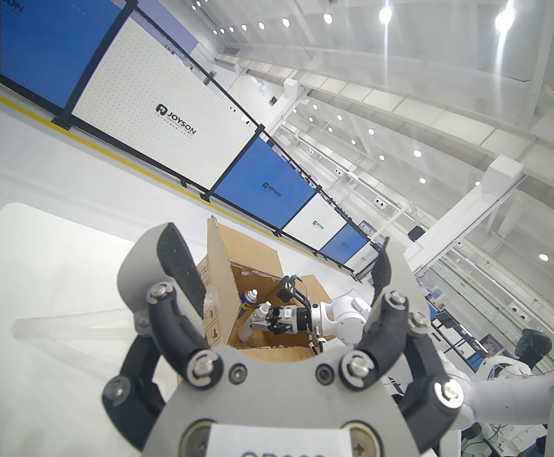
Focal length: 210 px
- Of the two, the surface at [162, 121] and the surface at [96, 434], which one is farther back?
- the surface at [162, 121]
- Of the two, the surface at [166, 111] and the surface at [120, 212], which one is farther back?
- the surface at [166, 111]
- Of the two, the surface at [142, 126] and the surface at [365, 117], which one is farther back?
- the surface at [365, 117]
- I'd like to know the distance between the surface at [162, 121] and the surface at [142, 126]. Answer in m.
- 0.2m
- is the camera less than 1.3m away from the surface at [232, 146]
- no
